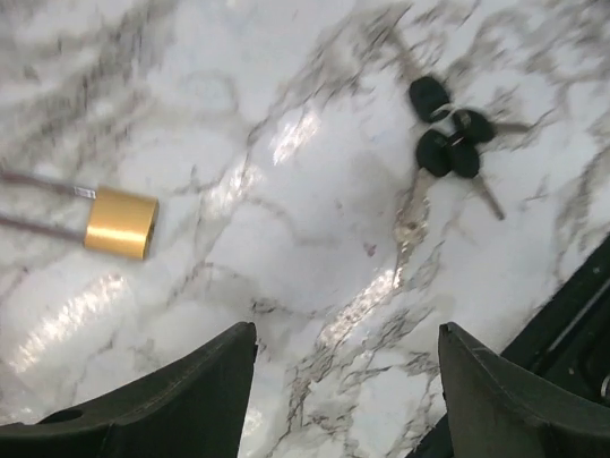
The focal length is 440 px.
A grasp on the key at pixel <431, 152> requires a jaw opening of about 0.8 in.
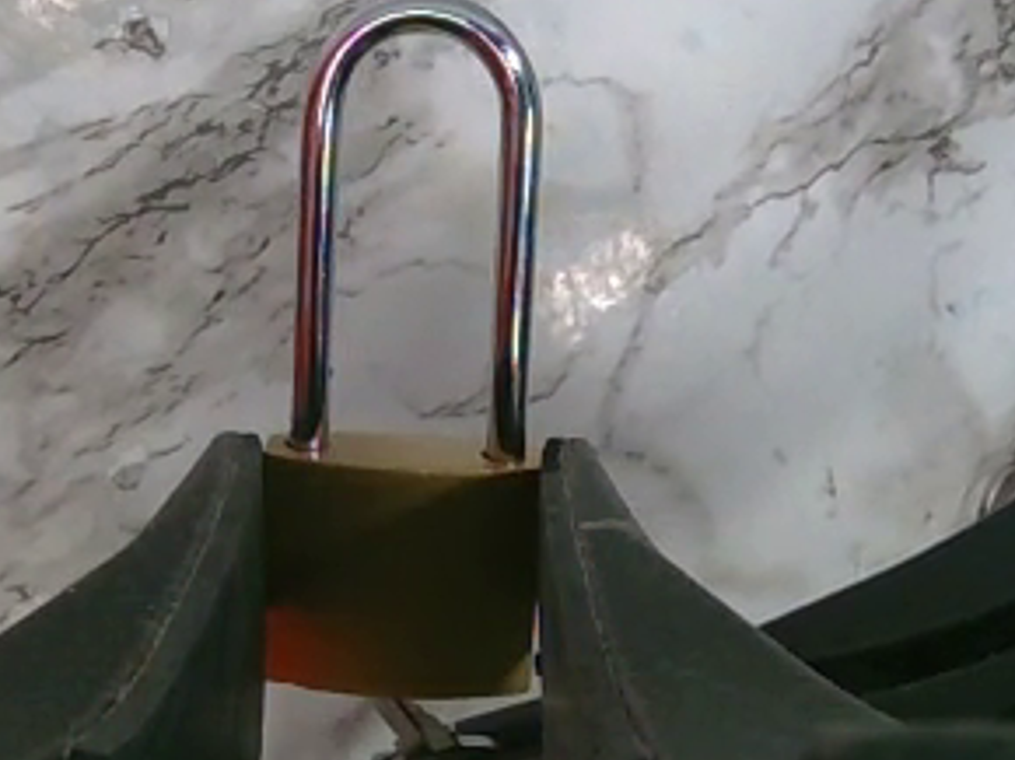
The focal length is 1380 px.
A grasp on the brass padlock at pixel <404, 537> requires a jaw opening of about 1.0 in.
